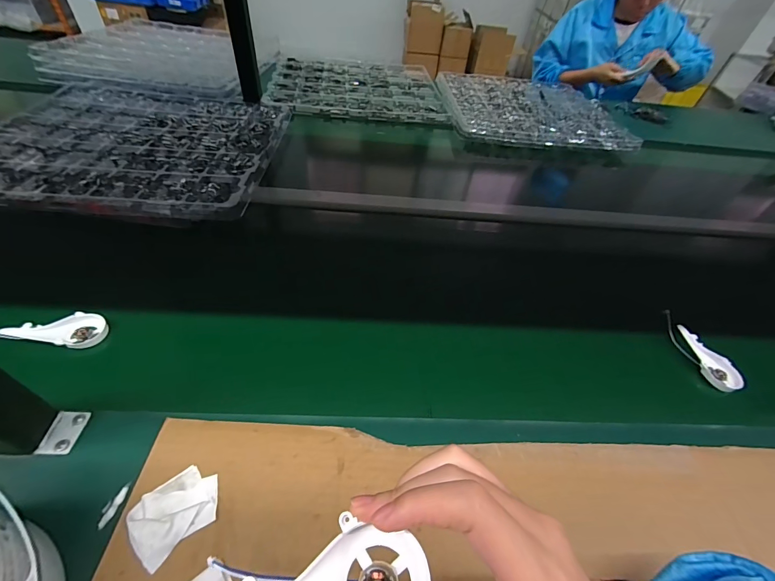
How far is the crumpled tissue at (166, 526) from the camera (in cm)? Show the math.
Endpoints: (132, 549), (217, 475)
True span ≈ 9.5 cm
Apparent span = √((217 - 132)² + (549 - 475)²) = 113 px
Focal length ≈ 350 px
Distance from the camera = focal length · true span / apparent span = 350 · 9.5 / 113 = 29.4 cm
